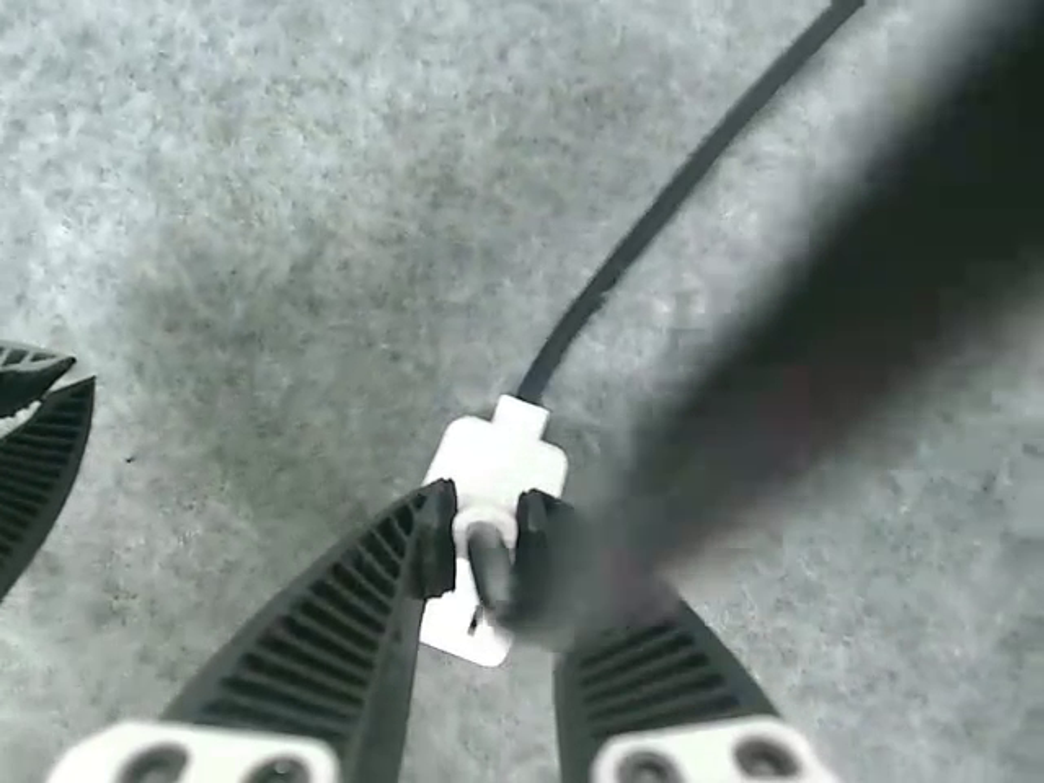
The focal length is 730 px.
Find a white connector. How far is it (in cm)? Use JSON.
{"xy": [495, 460], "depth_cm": 15.3}
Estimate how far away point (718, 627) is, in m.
0.172
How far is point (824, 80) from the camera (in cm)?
16.7
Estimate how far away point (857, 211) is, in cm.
16.7
